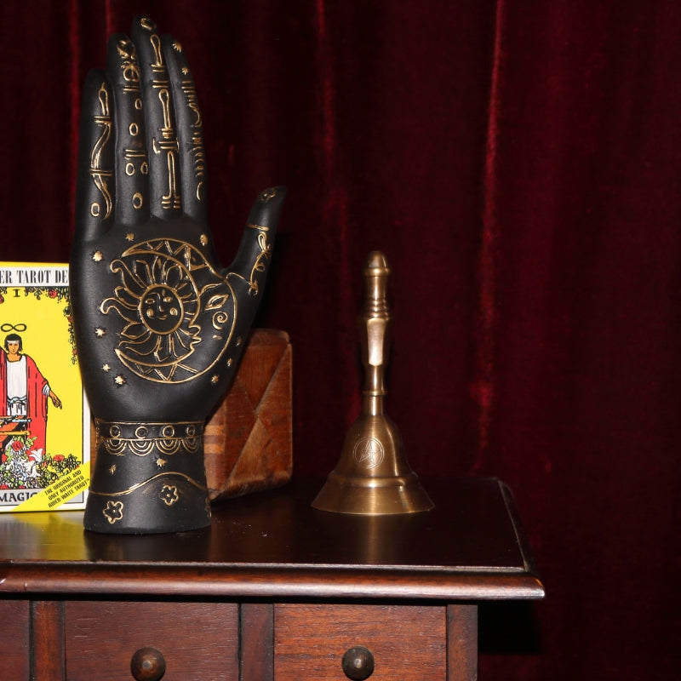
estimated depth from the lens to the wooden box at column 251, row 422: 75.9 cm
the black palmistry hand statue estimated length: 24.1 cm
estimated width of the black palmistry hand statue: 8.8 cm
